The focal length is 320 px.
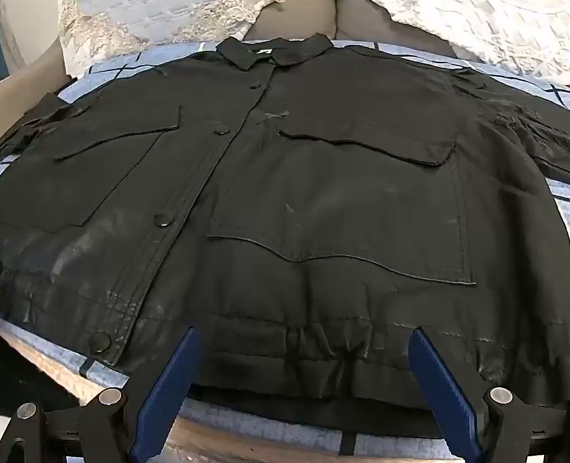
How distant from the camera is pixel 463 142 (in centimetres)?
24.9

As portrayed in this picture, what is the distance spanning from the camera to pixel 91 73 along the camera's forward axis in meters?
0.602

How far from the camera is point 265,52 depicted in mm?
467

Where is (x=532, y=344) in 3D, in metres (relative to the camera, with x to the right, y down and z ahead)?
(0.120, 0.054, 0.115)

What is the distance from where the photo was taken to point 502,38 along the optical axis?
39.9 cm

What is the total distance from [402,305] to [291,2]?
0.582 m

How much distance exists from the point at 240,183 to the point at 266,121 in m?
0.114

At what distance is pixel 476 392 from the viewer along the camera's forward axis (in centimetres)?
6.6

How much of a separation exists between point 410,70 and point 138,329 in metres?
0.415

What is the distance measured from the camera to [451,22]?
41.8 centimetres

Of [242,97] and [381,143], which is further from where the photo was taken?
[242,97]

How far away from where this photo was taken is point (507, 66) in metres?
0.423

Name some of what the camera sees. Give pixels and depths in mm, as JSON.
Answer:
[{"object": "small pale label", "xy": [265, 50], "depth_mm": 486}]

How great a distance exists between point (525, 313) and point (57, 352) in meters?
0.286

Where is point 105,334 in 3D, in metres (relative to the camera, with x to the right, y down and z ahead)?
(-0.109, 0.060, 0.164)

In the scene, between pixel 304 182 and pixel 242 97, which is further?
pixel 242 97

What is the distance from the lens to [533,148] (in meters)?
0.229

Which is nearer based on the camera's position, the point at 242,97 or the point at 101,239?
the point at 101,239
